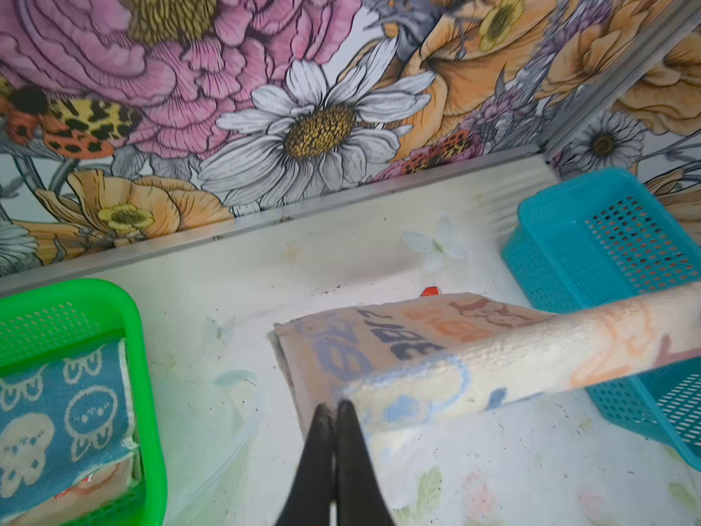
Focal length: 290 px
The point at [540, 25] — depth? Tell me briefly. Roughly 39.8 cm.
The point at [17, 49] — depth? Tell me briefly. Roughly 20.5 cm.
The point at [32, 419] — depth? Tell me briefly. Roughly 29.6 cm.
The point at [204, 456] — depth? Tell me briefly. Roughly 34.5 cm.
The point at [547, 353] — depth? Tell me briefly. Roughly 12.9 cm.
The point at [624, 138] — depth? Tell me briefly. Roughly 58.7 cm.
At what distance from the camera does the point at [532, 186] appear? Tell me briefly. That's 61.8 cm.
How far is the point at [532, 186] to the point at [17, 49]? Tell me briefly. 74.6 cm or so.
